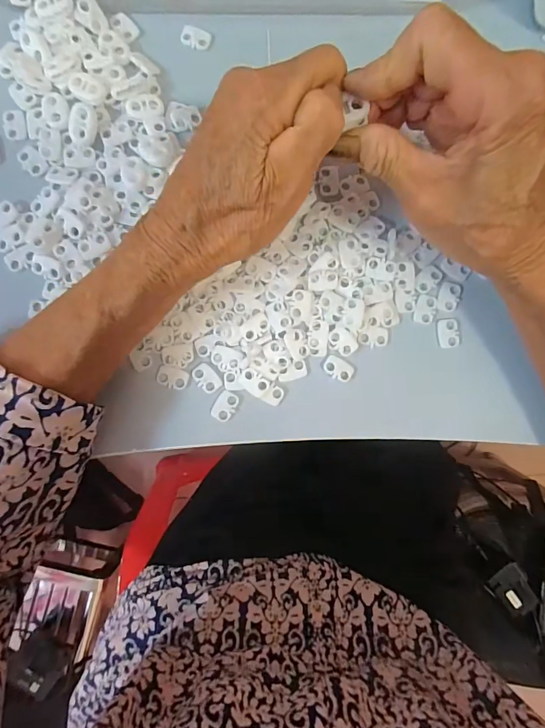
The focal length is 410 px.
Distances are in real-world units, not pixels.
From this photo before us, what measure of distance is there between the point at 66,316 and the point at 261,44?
21.4 centimetres

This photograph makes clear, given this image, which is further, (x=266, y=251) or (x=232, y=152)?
(x=266, y=251)

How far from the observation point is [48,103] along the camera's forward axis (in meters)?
0.24

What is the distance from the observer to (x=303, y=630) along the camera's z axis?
31.9 centimetres

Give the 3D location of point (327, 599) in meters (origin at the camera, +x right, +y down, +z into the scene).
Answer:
(0.043, 0.187, 0.327)

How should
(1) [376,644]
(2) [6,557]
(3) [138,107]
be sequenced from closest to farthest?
(2) [6,557] → (3) [138,107] → (1) [376,644]

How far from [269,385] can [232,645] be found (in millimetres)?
210

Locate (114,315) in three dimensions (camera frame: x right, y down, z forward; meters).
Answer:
(-0.074, -0.022, 0.191)

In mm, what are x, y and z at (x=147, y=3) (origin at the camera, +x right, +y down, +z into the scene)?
(-77, -222, 253)

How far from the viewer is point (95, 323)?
0.19 meters

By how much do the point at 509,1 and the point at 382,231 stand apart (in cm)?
17.4

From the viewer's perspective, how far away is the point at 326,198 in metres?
0.26

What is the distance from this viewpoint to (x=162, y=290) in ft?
0.64

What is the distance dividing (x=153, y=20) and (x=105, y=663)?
46.1cm

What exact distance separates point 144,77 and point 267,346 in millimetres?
180

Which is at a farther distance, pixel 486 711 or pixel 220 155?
pixel 486 711

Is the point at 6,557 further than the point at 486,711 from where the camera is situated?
No

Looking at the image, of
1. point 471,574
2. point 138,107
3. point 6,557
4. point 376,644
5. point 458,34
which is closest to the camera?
point 458,34

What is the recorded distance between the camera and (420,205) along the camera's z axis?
18.9 centimetres

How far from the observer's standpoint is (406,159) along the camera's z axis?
0.19m

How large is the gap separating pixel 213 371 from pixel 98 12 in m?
0.23

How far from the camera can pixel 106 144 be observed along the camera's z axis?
9.71 inches

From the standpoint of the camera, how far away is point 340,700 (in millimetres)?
238
